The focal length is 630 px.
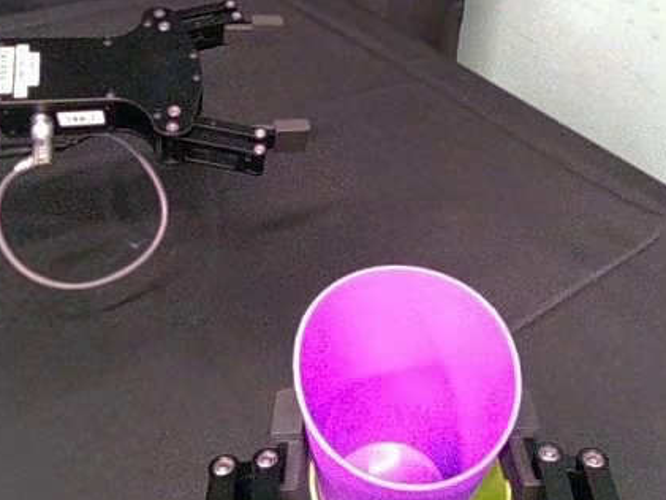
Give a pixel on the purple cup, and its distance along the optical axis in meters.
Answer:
(407, 401), 0.198 meters

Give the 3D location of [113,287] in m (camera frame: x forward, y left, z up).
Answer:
(0.371, 0.128, -0.021)

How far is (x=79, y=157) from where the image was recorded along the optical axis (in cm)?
46.6

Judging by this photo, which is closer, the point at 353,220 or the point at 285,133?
the point at 285,133

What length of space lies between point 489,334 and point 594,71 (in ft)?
2.37

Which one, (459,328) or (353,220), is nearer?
(459,328)

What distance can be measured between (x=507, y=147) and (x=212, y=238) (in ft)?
0.80

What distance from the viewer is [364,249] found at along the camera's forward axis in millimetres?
400

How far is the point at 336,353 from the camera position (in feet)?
0.60

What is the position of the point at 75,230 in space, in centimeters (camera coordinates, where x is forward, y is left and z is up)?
(40.6, 16.5, 1.3)

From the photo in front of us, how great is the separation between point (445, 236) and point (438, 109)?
0.17 metres

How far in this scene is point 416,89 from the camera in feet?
1.82

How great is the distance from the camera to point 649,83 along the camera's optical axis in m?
0.71

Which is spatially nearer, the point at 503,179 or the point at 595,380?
the point at 595,380

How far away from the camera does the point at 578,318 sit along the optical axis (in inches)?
14.13

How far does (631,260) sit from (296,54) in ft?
1.21

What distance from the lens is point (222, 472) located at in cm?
15.5

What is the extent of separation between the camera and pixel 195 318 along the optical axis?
1.164 ft
